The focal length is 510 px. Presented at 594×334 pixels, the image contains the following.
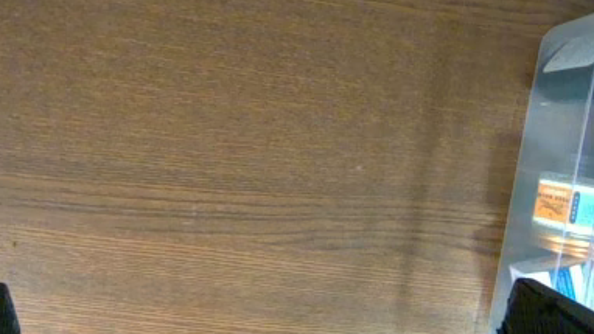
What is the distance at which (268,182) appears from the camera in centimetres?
34.8

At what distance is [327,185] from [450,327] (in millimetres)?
137

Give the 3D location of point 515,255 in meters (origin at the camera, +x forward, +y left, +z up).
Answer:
(0.368, -0.153, -0.061)

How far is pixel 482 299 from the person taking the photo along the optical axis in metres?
0.38

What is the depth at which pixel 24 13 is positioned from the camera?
31.3cm

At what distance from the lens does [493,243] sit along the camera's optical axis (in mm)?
377

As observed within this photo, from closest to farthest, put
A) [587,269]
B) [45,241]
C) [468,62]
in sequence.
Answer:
1. [587,269]
2. [45,241]
3. [468,62]

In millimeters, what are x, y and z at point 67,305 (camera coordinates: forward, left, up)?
(335, 154, -93)

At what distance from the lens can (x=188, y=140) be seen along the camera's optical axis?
33.7cm

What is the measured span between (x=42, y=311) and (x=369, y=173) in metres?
0.24

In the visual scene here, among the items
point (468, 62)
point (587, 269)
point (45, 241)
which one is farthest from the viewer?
point (468, 62)

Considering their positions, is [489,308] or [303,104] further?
[489,308]

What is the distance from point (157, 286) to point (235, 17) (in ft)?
0.62

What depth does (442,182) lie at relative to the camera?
1.202 feet

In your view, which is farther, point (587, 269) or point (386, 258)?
point (386, 258)

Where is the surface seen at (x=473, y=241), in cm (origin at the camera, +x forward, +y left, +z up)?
(37.4, -12.6, -5.3)

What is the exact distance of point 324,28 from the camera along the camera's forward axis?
0.34 m

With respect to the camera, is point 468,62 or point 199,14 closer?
point 199,14

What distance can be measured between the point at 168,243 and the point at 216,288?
0.04 meters

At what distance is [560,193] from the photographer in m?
0.32

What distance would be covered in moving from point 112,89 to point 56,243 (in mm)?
109

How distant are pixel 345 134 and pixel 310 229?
0.07 meters

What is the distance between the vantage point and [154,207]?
0.34 metres
